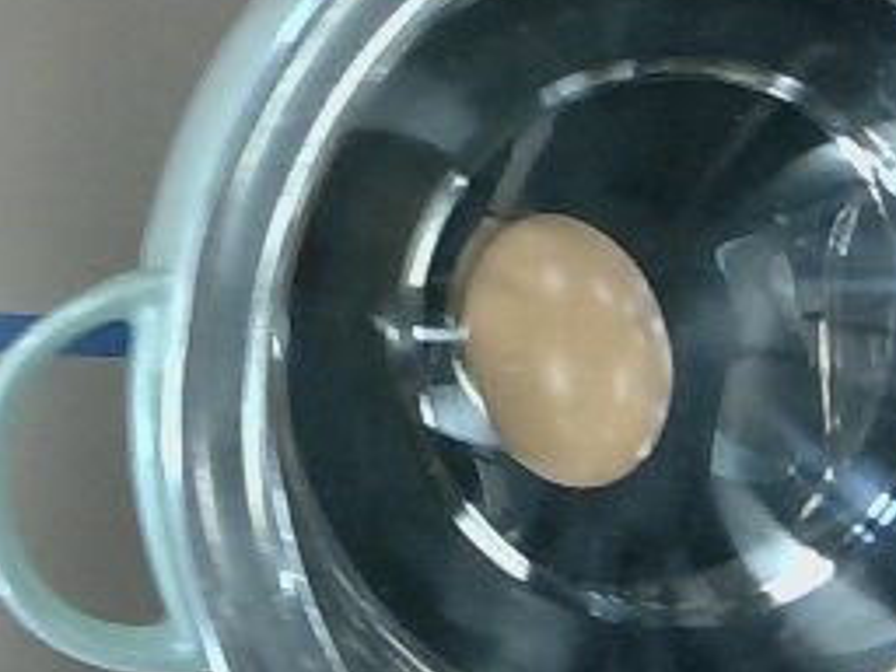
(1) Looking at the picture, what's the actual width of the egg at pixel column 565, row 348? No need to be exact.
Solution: about 4 cm
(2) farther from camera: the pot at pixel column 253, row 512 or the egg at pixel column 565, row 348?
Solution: the egg
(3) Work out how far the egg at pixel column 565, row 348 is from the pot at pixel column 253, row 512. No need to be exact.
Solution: about 9 cm
